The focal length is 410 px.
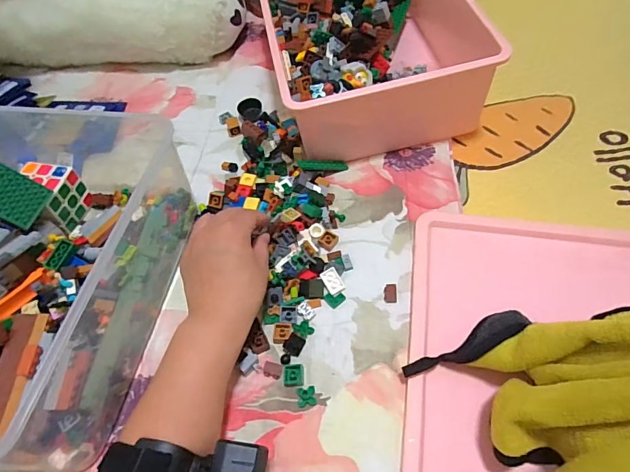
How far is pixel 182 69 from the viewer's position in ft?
2.065

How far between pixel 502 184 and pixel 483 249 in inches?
3.63

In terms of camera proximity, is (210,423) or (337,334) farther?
(337,334)

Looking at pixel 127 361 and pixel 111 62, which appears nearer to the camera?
pixel 127 361

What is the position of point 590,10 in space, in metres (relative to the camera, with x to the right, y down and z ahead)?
(0.408, -0.334, 0.604)

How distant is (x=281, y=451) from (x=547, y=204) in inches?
14.19

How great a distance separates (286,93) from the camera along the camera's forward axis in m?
0.431

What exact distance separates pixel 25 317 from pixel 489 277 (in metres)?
0.443

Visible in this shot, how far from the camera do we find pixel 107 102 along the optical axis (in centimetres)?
60.1

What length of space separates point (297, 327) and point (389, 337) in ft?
0.279

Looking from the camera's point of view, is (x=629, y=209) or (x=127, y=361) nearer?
(x=127, y=361)

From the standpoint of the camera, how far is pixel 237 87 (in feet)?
1.934

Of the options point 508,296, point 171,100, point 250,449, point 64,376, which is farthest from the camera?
point 171,100

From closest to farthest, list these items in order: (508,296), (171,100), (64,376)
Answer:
(64,376)
(508,296)
(171,100)

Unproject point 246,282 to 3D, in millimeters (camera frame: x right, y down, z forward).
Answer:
(-57, 39, 343)

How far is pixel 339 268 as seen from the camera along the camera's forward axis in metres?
0.415

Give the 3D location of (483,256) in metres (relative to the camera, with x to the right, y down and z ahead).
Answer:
(0.171, 0.020, 0.415)

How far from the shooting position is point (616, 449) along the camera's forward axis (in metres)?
0.232

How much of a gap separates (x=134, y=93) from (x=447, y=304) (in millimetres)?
534

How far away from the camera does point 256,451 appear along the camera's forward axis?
0.277 m

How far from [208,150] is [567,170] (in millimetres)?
435

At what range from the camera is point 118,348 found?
361mm

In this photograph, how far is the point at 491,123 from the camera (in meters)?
0.513
